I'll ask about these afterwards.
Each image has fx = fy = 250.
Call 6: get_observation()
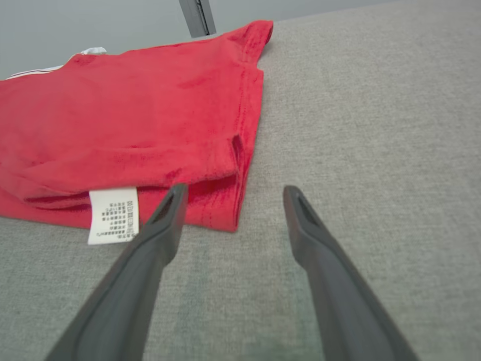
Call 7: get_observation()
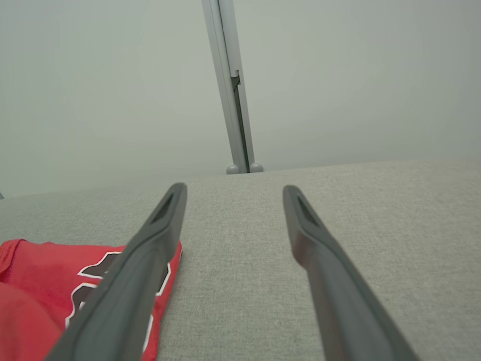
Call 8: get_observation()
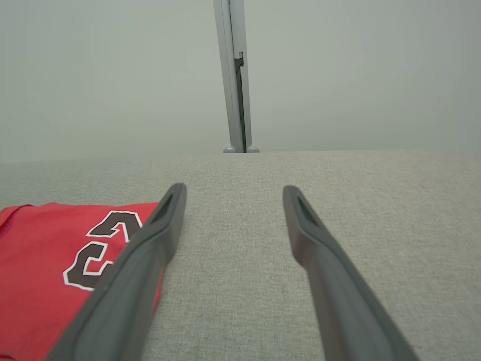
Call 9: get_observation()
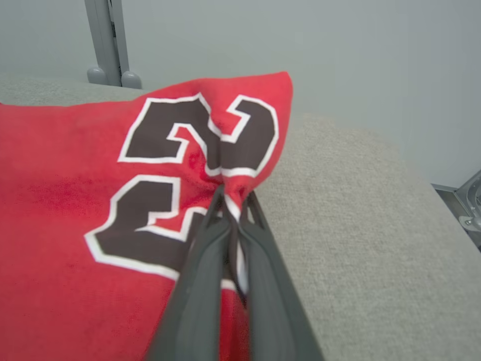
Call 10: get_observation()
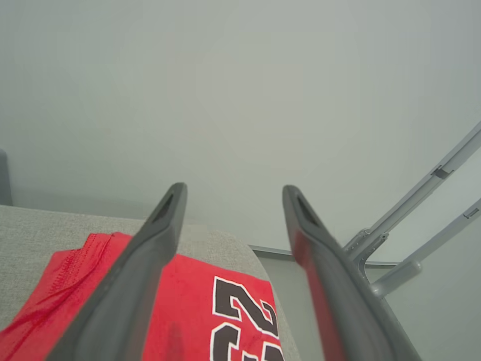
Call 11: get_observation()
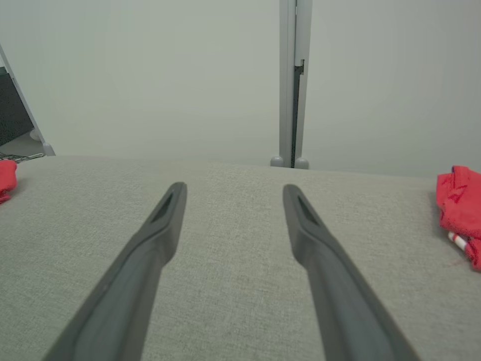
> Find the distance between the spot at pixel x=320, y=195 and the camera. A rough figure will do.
340 mm
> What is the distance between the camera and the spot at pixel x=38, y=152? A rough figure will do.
1566 mm
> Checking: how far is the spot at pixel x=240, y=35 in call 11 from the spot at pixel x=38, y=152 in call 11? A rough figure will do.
1674 mm
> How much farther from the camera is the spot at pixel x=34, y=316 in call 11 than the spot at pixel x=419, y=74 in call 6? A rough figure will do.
28 mm
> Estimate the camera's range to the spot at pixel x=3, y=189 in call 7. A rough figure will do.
913 mm
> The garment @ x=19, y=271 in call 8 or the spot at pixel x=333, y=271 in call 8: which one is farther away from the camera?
the garment @ x=19, y=271 in call 8
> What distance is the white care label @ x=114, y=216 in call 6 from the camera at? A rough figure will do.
137 mm
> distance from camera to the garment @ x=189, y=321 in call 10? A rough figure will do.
196 mm
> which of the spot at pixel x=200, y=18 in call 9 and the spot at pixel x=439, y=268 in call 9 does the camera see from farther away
the spot at pixel x=200, y=18 in call 9
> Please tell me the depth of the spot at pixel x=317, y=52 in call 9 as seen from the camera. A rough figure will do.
469 mm
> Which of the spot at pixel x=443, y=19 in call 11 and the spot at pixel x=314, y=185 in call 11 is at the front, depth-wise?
the spot at pixel x=314, y=185 in call 11
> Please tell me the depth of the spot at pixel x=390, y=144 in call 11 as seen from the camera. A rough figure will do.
605 mm
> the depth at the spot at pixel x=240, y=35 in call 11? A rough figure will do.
573 mm
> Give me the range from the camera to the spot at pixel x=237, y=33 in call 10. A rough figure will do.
382 mm
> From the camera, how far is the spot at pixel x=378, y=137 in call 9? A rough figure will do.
293 mm
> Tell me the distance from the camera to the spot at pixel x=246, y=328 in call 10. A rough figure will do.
217 mm
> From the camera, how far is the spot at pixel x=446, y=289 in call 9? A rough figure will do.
157 mm
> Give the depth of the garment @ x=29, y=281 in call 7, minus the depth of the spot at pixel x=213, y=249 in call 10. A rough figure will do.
-90 mm
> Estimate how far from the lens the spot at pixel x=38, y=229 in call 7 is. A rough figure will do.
359 mm
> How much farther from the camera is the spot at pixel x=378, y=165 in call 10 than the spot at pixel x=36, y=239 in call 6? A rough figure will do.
464 mm
